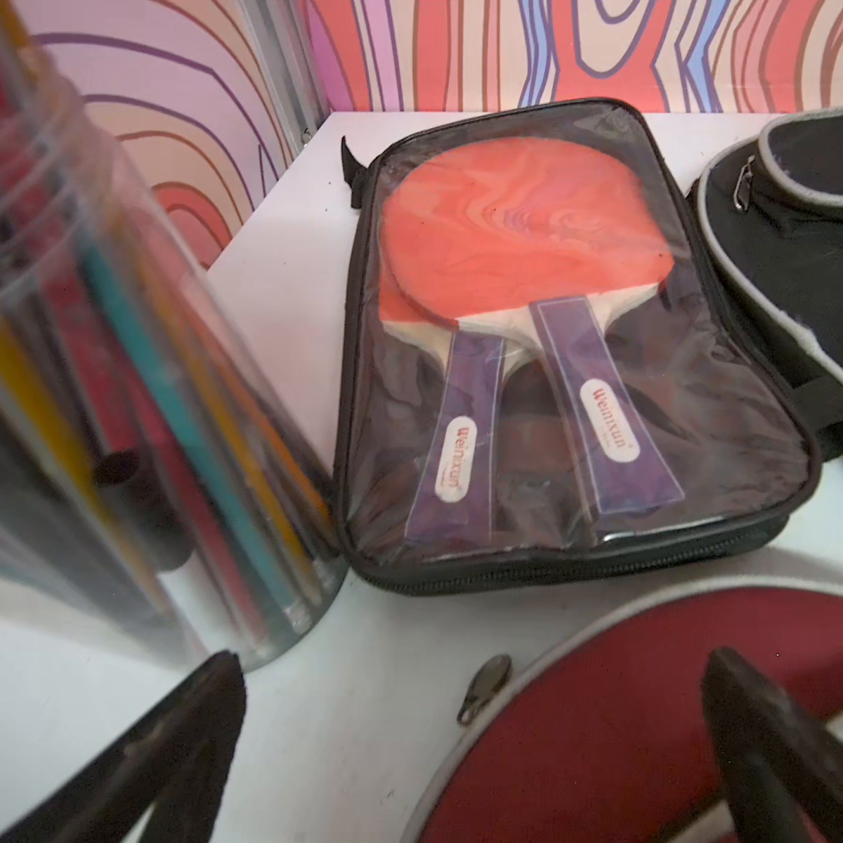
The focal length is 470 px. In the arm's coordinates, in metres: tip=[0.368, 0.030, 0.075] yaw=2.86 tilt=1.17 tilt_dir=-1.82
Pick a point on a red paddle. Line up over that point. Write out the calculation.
Red paddle: at (524, 244)
Where the gripper would land: (480, 722)
Gap right in the picture ≈ 0.027 m
Gap up in the picture ≈ 0.194 m
Picture right, in the arm's axes = (cos(yaw), sin(yaw)) = (cos(2.86), sin(2.86)) = (-0.961, 0.278)
Picture up, in the arm's axes = (-sin(yaw), cos(yaw)) = (-0.278, -0.961)
Move = gap right × picture right + gap up × picture up = 0.027 × (-0.961, 0.278) + 0.194 × (-0.278, -0.961) = (-0.080, -0.179) m
New position = tip + move = (0.368, 0.030) + (-0.080, -0.179) = (0.288, -0.149) m
Distance to move = √((-0.080)² + (-0.179)²) = 0.196 m
Lined up before moving (within 0.02 m)? 0.196 ≥ 0.02, so no
